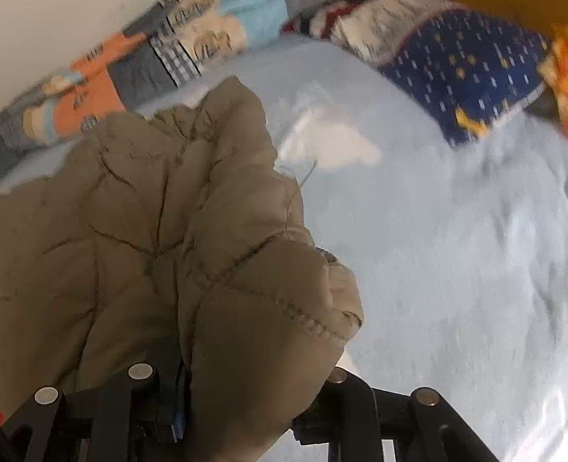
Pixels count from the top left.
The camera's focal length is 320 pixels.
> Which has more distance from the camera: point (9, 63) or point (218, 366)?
Point (9, 63)
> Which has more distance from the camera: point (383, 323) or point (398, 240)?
Point (398, 240)
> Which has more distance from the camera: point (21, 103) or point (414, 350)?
Point (21, 103)
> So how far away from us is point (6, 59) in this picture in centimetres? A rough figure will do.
66 cm
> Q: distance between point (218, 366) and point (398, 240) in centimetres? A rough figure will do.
25 cm
